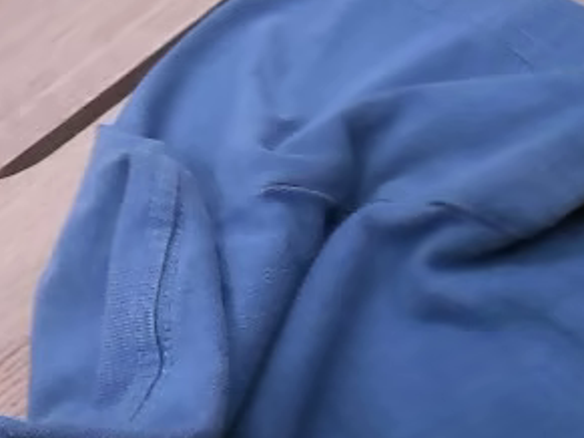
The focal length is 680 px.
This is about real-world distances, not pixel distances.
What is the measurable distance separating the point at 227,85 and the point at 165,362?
96 mm

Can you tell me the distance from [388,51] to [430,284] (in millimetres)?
77

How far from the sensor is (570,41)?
184 millimetres

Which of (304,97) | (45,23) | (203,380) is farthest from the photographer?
(45,23)

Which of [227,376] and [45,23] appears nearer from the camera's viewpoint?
[227,376]

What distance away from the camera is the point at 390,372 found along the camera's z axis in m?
0.14

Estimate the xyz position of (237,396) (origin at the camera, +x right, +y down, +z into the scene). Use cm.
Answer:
(-1.1, 3.8, 14.1)

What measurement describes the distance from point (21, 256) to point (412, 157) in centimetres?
12.0

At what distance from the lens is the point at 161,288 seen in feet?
0.52

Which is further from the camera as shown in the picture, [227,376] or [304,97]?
[304,97]

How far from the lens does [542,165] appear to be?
0.15 meters

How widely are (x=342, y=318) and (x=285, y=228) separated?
0.03 m

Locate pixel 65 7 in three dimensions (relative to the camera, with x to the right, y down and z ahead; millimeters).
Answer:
(-92, -85, 280)

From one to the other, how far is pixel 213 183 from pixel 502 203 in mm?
73

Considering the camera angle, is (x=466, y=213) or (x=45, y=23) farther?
(x=45, y=23)

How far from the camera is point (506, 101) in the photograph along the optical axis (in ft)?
0.54

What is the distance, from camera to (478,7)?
201 millimetres

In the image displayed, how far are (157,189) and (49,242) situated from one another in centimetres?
4.8

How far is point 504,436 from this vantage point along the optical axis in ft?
0.42

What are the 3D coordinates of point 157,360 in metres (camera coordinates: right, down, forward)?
(-0.029, 0.031, 0.145)

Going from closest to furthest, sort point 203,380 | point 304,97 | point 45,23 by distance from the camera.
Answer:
1. point 203,380
2. point 304,97
3. point 45,23

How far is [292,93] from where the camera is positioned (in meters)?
0.20

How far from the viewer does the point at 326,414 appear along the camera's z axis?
0.14 metres
